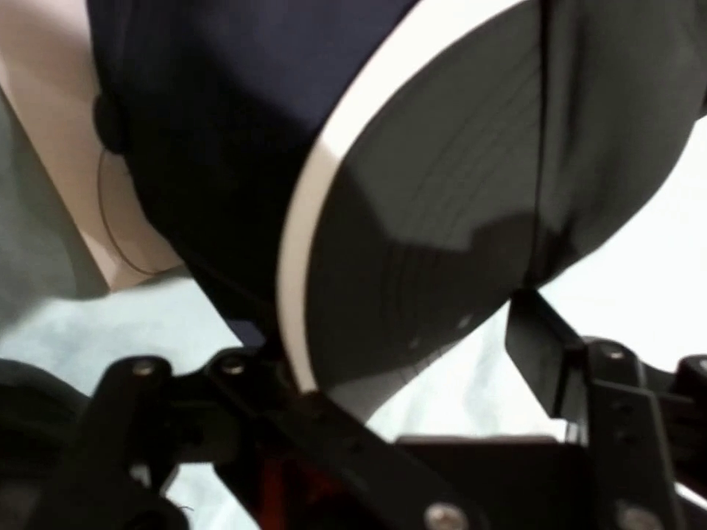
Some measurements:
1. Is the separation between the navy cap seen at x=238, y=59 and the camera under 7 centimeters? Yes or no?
no
